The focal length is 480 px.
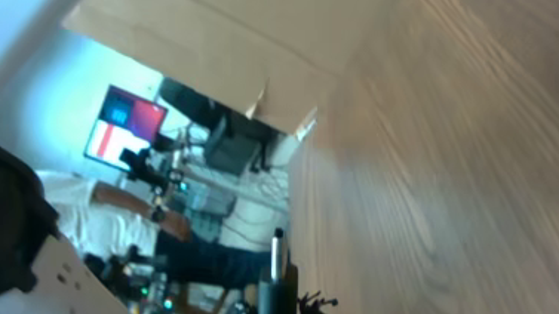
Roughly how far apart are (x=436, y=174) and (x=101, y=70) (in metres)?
3.32

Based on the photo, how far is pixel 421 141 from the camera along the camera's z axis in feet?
1.66

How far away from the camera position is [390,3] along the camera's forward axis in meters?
0.73

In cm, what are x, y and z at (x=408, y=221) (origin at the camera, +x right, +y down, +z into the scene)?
(12.6, 6.3, 46.9)

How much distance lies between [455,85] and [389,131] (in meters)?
0.11

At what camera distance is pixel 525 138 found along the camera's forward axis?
37.6 centimetres

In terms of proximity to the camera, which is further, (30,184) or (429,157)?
(429,157)

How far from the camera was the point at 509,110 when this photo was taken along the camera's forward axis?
0.40 m

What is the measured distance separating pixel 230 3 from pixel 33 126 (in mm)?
3246

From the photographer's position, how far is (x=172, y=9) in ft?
2.52

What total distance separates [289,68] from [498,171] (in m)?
0.50

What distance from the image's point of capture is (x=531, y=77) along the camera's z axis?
39.5 cm

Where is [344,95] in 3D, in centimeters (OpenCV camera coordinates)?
(10.1, -9.5, 74.1)

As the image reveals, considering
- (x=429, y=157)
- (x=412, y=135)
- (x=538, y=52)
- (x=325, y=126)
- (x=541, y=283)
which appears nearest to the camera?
(x=541, y=283)

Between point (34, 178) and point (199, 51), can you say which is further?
point (199, 51)

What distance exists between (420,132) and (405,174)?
1.89 inches

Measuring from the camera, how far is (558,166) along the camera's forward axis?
33.6 centimetres

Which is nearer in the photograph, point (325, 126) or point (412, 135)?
point (412, 135)

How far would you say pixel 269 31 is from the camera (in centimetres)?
79.4

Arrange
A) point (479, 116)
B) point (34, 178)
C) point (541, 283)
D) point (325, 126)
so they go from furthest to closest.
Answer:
1. point (325, 126)
2. point (479, 116)
3. point (34, 178)
4. point (541, 283)

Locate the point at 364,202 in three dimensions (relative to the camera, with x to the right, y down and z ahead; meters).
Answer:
(0.099, 0.053, 0.561)

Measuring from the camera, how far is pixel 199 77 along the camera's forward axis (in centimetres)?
84.3

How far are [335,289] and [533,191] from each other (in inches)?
10.20
